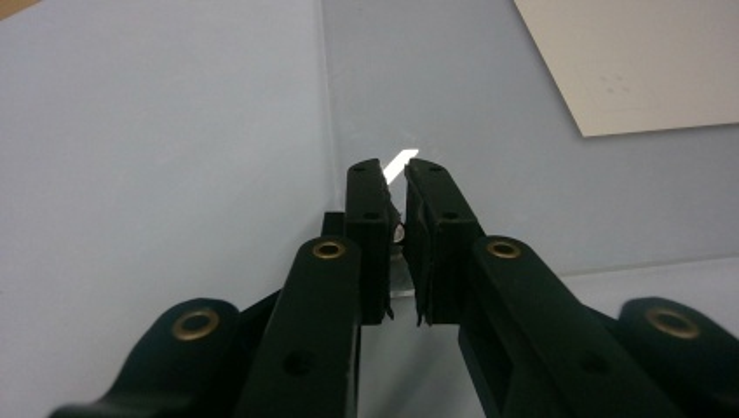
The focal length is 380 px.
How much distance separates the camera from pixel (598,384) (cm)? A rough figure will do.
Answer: Approximately 5 centimetres
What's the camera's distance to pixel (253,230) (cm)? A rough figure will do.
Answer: Approximately 12 centimetres
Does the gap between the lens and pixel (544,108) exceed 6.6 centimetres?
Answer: Yes
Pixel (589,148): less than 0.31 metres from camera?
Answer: Yes
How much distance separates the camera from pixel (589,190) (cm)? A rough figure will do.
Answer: Approximately 13 centimetres
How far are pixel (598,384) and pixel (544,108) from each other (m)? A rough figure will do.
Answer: Approximately 0.12 metres
